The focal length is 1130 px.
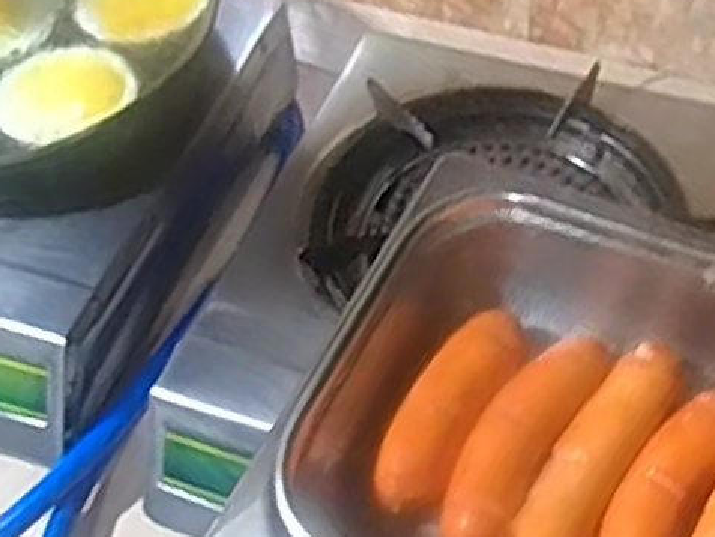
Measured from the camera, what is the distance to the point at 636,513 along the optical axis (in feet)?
1.63

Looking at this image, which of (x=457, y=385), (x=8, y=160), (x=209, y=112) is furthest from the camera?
(x=209, y=112)

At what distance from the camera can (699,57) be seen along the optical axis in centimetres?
88.0

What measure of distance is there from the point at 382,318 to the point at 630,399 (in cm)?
12.5

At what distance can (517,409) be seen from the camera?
534 millimetres

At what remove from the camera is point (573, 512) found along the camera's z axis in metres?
0.50

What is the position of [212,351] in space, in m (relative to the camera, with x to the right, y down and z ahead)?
(-0.084, 0.048, 0.662)

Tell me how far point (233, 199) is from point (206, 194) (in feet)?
0.14

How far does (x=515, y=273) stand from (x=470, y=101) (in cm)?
20.7

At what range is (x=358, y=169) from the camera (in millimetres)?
730

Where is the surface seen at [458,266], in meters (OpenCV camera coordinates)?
(0.053, -0.001, 0.590)

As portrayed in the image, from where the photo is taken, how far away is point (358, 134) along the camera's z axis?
2.452 ft

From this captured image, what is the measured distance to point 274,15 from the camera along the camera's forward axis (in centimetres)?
84.2

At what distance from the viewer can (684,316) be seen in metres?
0.59

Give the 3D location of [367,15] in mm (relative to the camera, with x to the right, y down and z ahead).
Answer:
(9, -215, 988)

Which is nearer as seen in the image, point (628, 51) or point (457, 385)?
point (457, 385)

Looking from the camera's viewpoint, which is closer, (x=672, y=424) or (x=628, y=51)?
(x=672, y=424)

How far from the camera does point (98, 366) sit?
2.368 feet

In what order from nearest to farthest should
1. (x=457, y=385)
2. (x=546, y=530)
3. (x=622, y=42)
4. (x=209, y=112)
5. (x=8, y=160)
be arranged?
(x=546, y=530), (x=457, y=385), (x=8, y=160), (x=209, y=112), (x=622, y=42)

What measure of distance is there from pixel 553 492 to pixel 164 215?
355 millimetres

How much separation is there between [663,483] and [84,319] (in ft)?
1.19

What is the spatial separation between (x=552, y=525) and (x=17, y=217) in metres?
0.40

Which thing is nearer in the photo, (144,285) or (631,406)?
(631,406)
